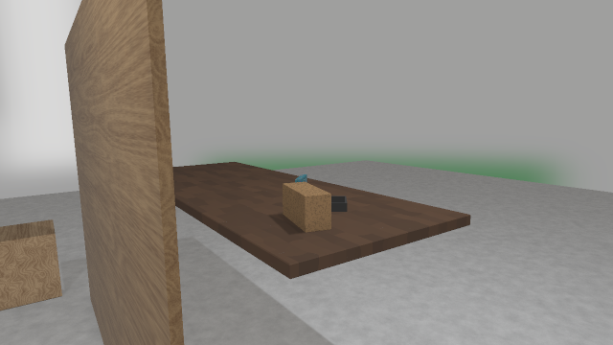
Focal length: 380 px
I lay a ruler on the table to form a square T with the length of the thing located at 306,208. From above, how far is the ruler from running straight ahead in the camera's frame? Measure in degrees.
69

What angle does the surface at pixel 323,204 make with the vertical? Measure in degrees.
0

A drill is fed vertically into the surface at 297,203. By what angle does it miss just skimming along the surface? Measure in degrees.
0

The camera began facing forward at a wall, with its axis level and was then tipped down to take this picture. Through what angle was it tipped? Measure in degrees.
9

